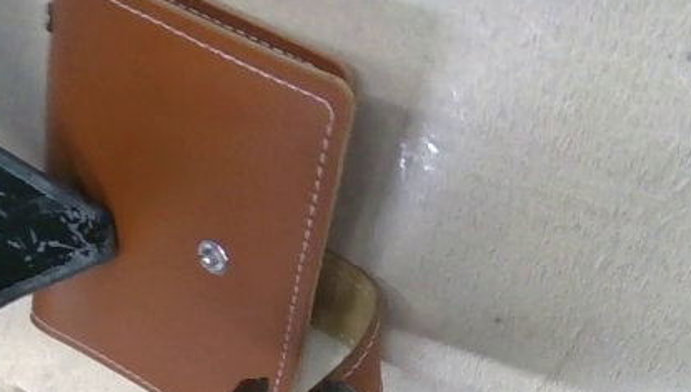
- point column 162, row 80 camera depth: 15.1 cm
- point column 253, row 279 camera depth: 15.7 cm
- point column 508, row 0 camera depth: 13.5 cm
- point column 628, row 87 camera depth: 13.3 cm
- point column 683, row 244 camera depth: 13.8 cm
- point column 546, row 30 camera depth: 13.5 cm
